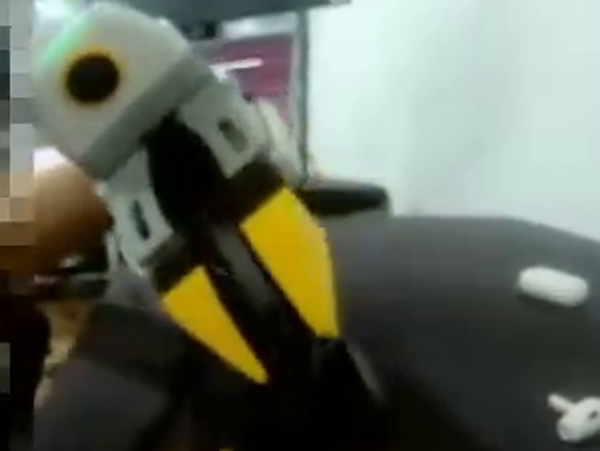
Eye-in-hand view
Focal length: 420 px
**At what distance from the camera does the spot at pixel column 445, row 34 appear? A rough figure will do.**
around 92 cm

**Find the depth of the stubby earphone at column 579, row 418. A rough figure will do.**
around 13 cm

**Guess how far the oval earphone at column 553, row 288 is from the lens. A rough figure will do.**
around 30 cm

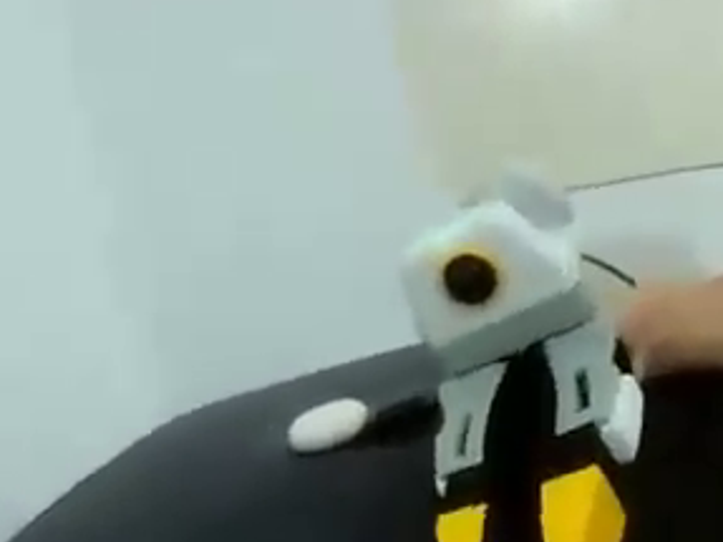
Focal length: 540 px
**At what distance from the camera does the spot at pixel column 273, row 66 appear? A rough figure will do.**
around 72 cm

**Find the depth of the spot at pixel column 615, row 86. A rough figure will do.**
around 61 cm

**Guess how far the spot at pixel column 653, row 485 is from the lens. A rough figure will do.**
around 19 cm

